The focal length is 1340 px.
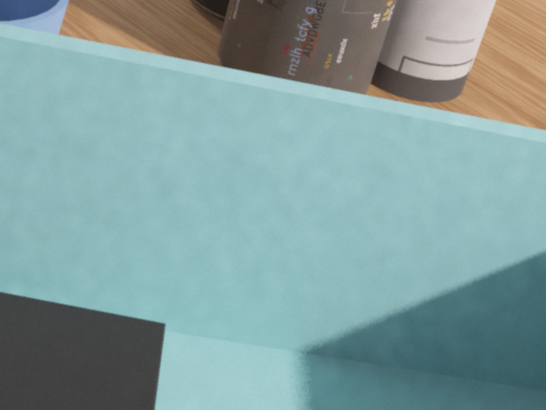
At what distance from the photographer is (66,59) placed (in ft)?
1.525

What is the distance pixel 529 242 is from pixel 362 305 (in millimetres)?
71

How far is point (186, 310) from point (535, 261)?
139 millimetres

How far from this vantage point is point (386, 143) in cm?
48.9

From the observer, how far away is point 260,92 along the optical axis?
475mm

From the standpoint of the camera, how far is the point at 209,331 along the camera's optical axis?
1.762ft

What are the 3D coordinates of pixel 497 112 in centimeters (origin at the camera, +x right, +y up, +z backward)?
(12.9, 5.3, -76.5)

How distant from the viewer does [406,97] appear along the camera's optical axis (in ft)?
2.465

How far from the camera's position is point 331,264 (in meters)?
0.520

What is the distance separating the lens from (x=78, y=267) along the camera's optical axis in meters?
0.517

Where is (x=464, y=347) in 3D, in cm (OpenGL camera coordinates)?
(7.9, -5.8, -54.7)

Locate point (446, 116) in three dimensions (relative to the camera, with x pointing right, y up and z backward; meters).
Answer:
(0.063, 0.032, -0.489)

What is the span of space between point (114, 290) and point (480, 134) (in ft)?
0.505

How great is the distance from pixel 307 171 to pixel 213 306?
0.073 metres

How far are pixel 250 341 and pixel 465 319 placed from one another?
87 millimetres

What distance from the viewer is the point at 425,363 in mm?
551

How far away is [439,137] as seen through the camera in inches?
19.22
